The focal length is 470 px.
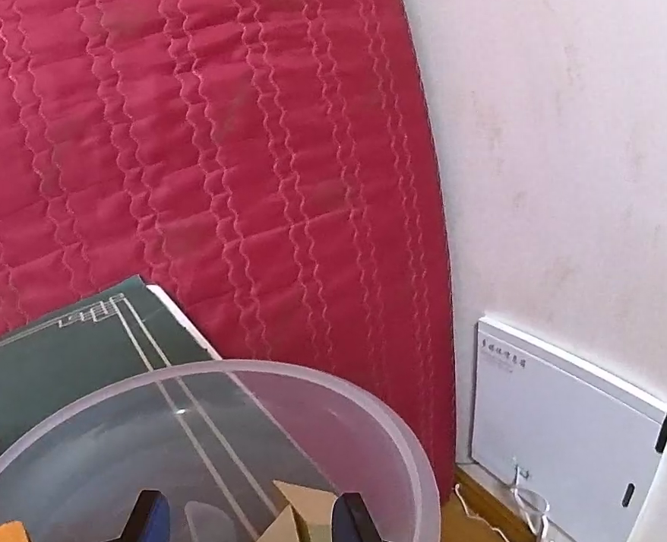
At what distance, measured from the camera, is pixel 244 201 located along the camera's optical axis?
616mm

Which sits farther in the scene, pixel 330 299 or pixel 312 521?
pixel 330 299

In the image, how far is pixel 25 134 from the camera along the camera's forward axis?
0.457 m

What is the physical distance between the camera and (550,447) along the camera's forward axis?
2.333ft

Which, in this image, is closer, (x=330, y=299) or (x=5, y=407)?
(x=5, y=407)

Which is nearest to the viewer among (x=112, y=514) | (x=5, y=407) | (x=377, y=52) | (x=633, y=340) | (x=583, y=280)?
(x=112, y=514)

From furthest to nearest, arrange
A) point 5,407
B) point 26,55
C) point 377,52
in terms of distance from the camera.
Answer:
1. point 377,52
2. point 26,55
3. point 5,407

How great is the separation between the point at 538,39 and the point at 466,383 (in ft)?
2.109

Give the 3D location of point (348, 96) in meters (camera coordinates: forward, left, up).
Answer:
(0.668, -0.030, 0.260)

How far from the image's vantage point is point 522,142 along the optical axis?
2.136 ft

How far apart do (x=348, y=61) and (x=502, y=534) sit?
0.944m

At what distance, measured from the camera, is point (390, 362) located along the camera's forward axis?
790 millimetres

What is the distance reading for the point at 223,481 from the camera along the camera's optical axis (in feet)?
0.708

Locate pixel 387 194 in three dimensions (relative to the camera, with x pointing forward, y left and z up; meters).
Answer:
(0.731, -0.086, 0.122)

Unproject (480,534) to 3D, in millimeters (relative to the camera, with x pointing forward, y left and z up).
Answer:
(890, -352, -552)

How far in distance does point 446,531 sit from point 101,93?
1.047m

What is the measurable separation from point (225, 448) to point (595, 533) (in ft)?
2.378

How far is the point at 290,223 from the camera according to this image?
0.652 metres

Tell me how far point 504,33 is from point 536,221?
0.936 feet

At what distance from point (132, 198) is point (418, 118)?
1.528 ft

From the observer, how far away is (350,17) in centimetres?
64.9

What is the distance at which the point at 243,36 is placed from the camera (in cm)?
57.5

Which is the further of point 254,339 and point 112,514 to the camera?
point 254,339
